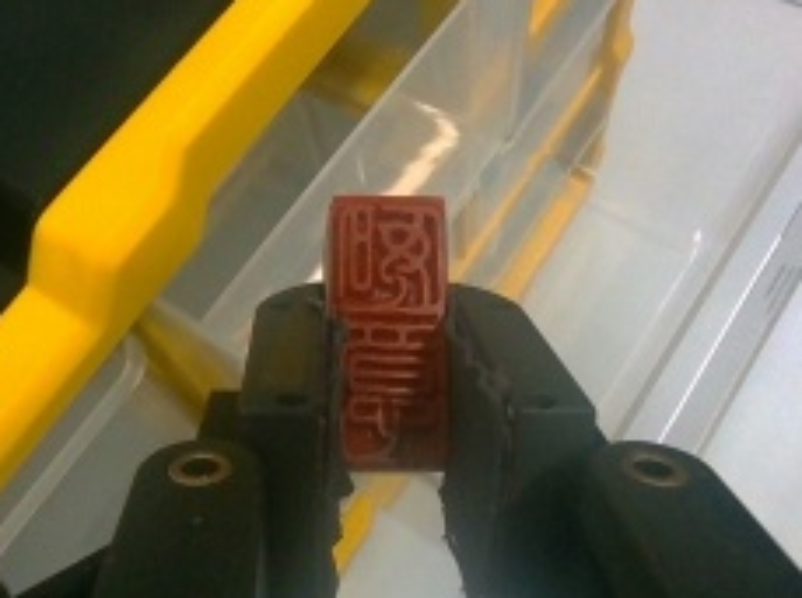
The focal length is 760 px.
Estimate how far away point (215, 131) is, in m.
0.13
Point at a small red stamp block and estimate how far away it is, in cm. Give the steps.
Location: (386, 229)
Opposite edges: (386, 197), (386, 466)
Apparent span = 466 − 197 = 269 px
Actual span ≈ 3.8 cm
Distance from the camera = focal length × actual span ÷ apparent span = 760 × 3.8 ÷ 269 = 10.7 cm
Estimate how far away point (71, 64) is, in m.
0.13
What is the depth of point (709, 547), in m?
0.06
